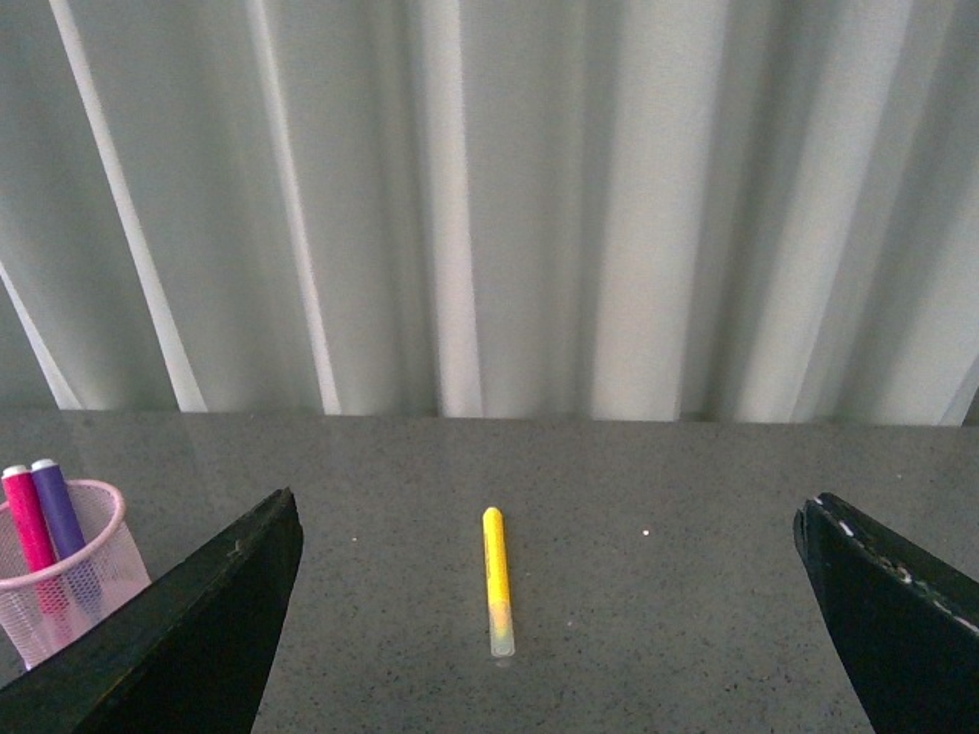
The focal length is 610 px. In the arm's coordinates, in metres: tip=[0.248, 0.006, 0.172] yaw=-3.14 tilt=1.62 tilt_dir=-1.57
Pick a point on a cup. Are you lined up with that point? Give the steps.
Cup: at (69, 574)
Going straight down, the gripper lands: below the image
Offset right in the image: about -0.249 m
Offset up in the image: about 0.170 m
Image right, in the arm's axes = (cos(yaw), sin(yaw)) = (cos(-3.14), sin(-3.14)) = (-1.000, -0.002)
Image up, in the arm's axes = (-sin(yaw), cos(yaw)) = (0.002, -1.000)
Move = offset right * image right + offset up * image up = -0.249 * (-1.000, -0.002) + 0.170 * (0.002, -1.000) = (0.249, -0.170) m
Goal = tip + move = (0.248, 0.006) + (0.249, -0.170) = (0.497, -0.164) m
Length of the move = sqrt(0.249^2 + (-0.170)^2) = 0.301 m
Lined up (within 0.02 m)? 0.301 >= 0.02, so no
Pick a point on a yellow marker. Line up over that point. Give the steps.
Yellow marker: at (497, 581)
Going straight down, the gripper lands: below the image
Offset right in the image: about -0.010 m
Offset up in the image: about 0.247 m
Image right, in the arm's axes = (cos(yaw), sin(yaw)) = (cos(-3.14), sin(-3.14)) = (-1.000, -0.002)
Image up, in the arm's axes = (-sin(yaw), cos(yaw)) = (0.002, -1.000)
Move = offset right * image right + offset up * image up = -0.010 * (-1.000, -0.002) + 0.247 * (0.002, -1.000) = (0.010, -0.247) m
Goal = tip + move = (0.248, 0.006) + (0.010, -0.247) = (0.258, -0.241) m
Length of the move = sqrt(0.010^2 + (-0.247)^2) = 0.247 m
Lined up before moving (within 0.02 m)? 0.247 >= 0.02, so no
